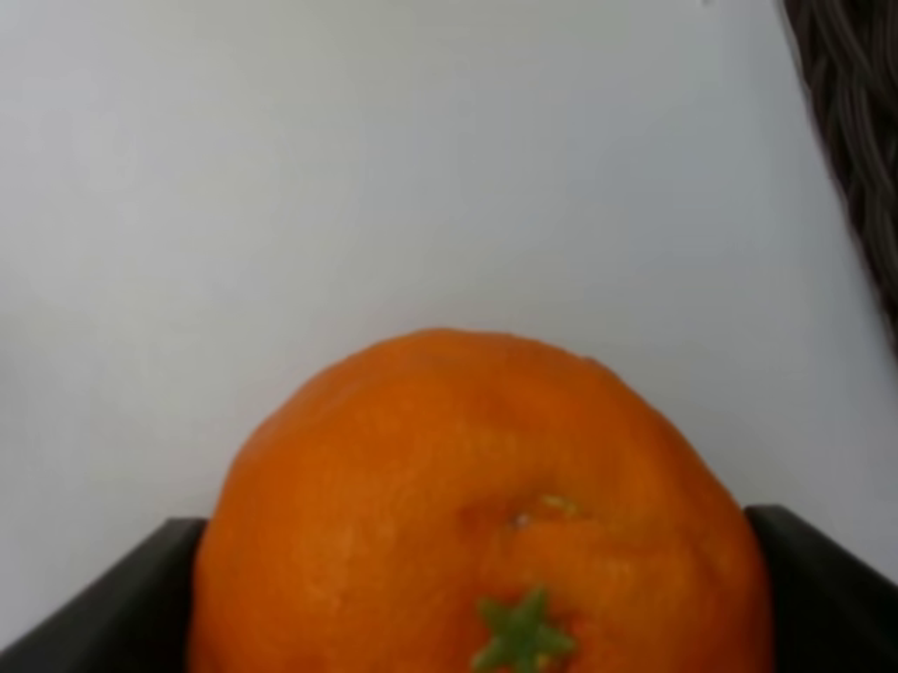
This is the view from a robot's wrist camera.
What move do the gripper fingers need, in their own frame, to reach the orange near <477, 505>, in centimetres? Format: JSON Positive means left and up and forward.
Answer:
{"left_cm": 0.1, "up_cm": 2.1, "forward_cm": -1.9}
